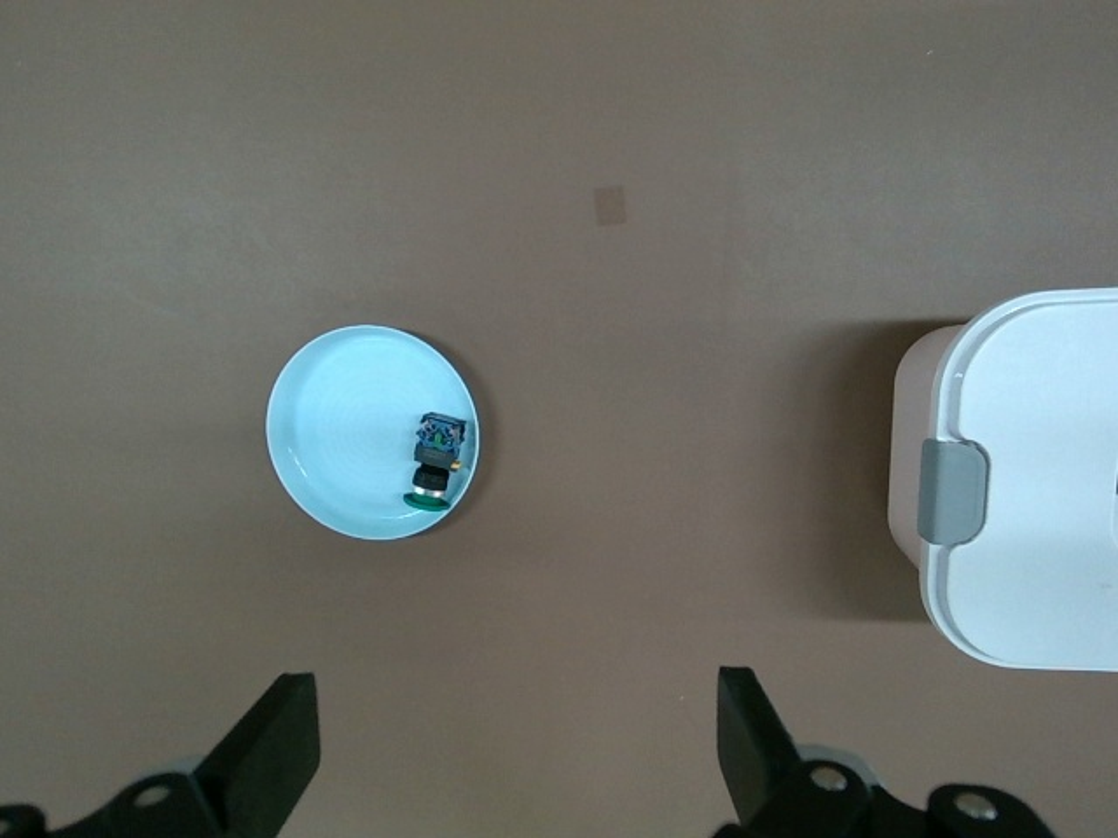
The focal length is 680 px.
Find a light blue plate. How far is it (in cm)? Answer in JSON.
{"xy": [355, 391], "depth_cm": 58.1}
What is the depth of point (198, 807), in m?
0.100
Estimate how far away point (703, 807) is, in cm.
62.2
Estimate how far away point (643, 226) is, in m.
0.545
